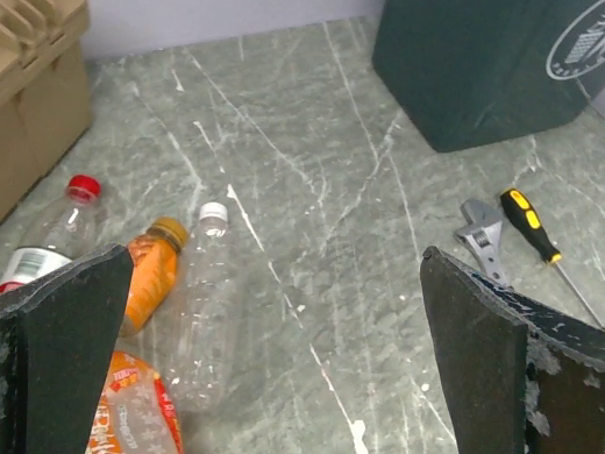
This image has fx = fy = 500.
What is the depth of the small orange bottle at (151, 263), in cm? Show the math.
Physical size ≈ 11.9 cm
Opposite edges: (132, 333), (165, 217)
Size in the image = √((165 - 132)² + (333 - 217)²) = 121 px
Distance from the camera = focal length × physical size / size in the image = 500 × 11.9 / 121 = 49.2 cm
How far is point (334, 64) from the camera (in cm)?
76.9
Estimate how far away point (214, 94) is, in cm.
69.3
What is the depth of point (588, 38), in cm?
55.6
